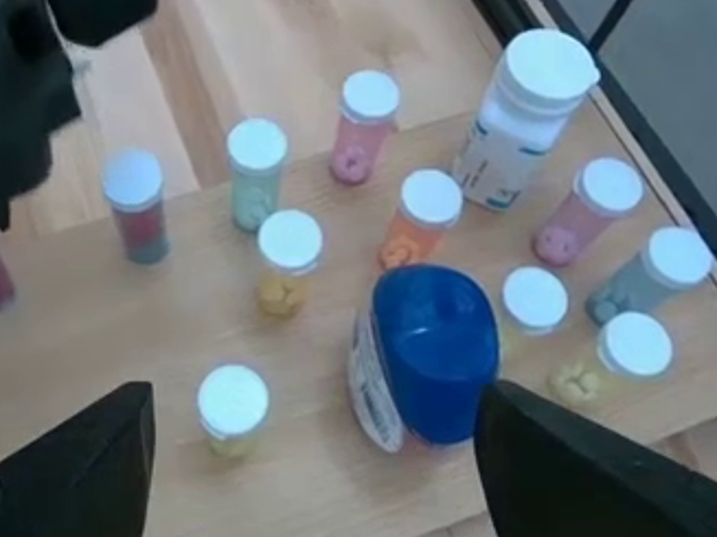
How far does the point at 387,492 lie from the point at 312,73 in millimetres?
274

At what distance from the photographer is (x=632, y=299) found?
1.137ft

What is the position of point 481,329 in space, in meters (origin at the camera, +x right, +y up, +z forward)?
(0.041, -0.021, 0.258)

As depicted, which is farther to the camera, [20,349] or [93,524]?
[20,349]

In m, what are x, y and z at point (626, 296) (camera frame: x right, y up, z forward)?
(0.121, -0.013, 0.350)

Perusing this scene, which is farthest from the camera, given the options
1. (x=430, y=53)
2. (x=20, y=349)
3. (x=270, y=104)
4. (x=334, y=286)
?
(x=430, y=53)

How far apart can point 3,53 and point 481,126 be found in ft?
0.77

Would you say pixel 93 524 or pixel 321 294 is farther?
pixel 321 294

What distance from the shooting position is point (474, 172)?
0.37 metres

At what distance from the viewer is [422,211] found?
1.021ft

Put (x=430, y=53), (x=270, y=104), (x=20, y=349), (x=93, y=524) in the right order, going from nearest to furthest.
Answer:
(x=93, y=524) < (x=20, y=349) < (x=270, y=104) < (x=430, y=53)

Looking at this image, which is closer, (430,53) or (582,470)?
(582,470)

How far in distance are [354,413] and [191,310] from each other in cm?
9.1

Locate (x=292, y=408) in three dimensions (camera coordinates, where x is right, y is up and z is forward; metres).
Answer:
(-0.031, -0.064, 0.326)

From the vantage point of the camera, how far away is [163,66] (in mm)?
453

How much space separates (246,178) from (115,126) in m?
0.16

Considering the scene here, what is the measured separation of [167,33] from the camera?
46.5cm

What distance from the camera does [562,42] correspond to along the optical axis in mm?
334

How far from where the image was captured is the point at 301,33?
0.48m

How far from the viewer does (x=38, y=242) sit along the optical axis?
33.9 centimetres

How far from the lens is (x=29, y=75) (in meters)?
0.17

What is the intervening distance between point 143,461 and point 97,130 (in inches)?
14.60

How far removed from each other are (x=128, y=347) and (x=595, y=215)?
8.66 inches
